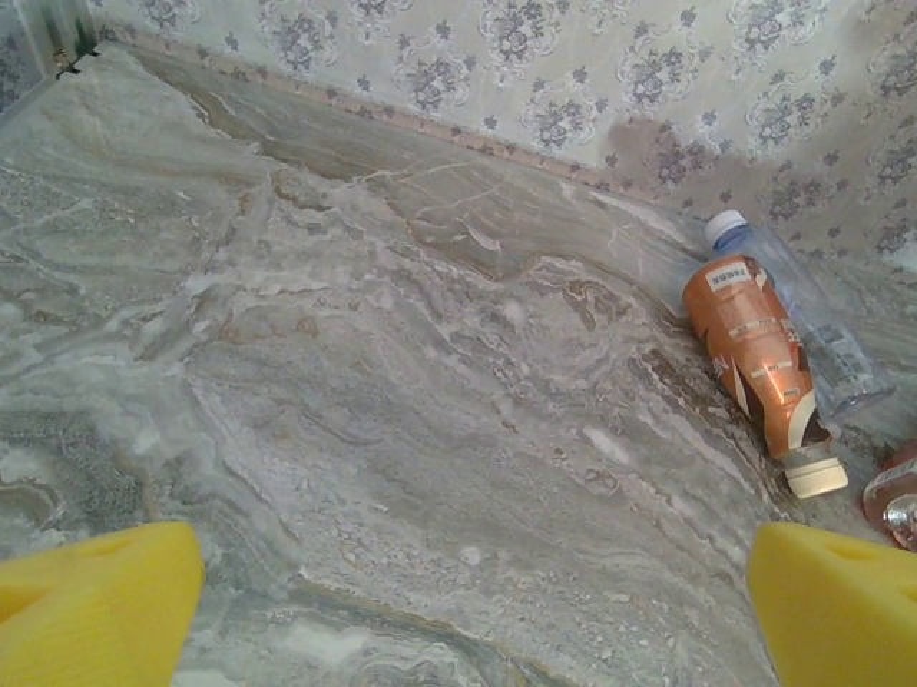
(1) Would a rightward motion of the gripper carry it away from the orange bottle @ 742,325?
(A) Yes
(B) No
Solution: (B)
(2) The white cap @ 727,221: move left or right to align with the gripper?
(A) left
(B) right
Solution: (A)
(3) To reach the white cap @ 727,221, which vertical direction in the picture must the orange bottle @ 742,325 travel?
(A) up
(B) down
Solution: (A)
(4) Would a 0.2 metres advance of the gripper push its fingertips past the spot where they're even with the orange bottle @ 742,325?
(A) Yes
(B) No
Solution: (B)
